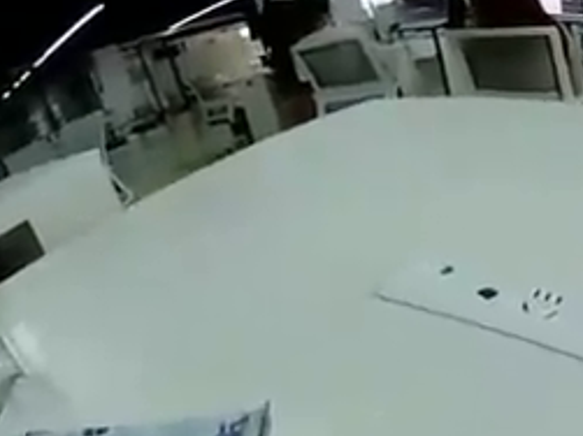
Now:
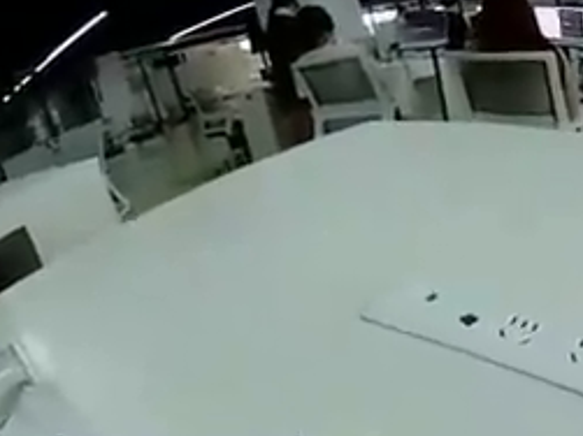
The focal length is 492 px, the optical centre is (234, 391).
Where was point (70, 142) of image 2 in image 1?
[72, 135]
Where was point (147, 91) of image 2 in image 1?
[148, 82]
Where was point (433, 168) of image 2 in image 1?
[438, 141]
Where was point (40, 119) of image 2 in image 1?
[41, 114]
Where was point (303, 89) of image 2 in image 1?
[303, 72]
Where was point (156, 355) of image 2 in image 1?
[153, 342]
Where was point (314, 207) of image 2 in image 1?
[317, 184]
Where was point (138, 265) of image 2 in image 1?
[136, 251]
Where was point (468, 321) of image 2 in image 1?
[486, 294]
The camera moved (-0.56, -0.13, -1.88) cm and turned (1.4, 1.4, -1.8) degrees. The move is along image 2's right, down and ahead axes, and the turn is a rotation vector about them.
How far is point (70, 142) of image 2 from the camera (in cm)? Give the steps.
In image 1: (72, 135)
Lens distortion: too large to triangulate
Estimated depth ≈ 259.8 cm
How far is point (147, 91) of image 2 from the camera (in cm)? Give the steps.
In image 1: (148, 82)
Lens distortion: too large to triangulate
Estimated depth ≈ 457.4 cm
